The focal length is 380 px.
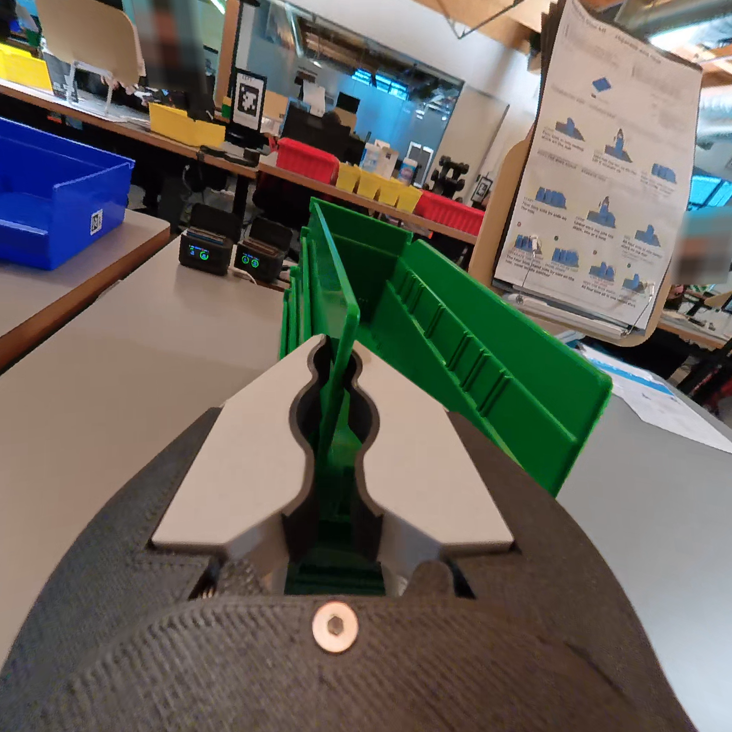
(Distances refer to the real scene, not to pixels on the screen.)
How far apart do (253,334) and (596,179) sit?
1.798 ft

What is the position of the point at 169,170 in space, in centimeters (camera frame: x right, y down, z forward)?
(-88.3, -87.3, 162.3)

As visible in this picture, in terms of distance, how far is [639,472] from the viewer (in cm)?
55.7

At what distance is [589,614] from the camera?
0.188 feet

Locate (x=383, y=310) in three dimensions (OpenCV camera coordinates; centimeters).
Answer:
(1.5, -5.4, 36.6)

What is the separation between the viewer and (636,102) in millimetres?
611

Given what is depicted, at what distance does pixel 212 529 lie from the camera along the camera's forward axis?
64mm

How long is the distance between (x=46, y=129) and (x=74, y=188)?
177.4 cm

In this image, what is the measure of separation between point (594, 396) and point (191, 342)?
40.4 cm

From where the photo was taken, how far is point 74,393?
0.306m

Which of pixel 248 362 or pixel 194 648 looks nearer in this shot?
pixel 194 648

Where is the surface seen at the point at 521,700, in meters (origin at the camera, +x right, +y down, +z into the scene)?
(0.018, 0.039, 0.045)

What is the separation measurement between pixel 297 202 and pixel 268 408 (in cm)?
211.5

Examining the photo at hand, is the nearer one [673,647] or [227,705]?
[227,705]

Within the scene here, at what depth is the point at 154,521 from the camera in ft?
0.212

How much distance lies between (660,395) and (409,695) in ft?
3.544

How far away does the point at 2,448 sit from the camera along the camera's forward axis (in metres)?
0.244

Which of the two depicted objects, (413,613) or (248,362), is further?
(248,362)

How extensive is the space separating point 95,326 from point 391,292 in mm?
318

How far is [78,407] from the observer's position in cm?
29.6

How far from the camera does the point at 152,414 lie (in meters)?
0.319
